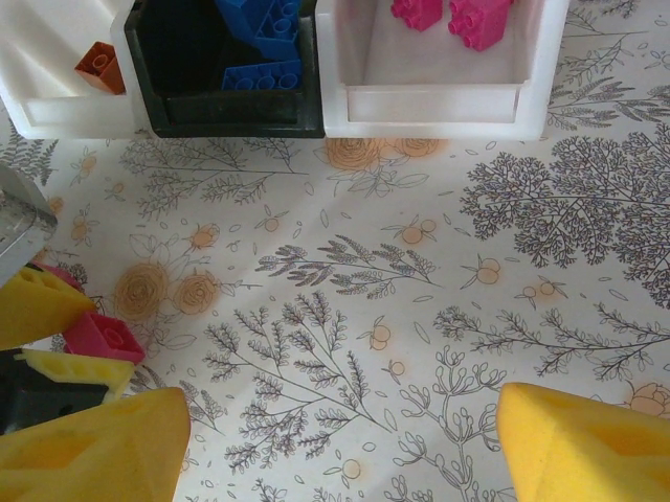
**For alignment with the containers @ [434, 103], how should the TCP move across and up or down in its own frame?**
It's 53 mm to the right and 51 mm up in the gripper's frame.

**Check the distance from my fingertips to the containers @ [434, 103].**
180 mm from the fingertips.

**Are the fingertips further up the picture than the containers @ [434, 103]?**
No.

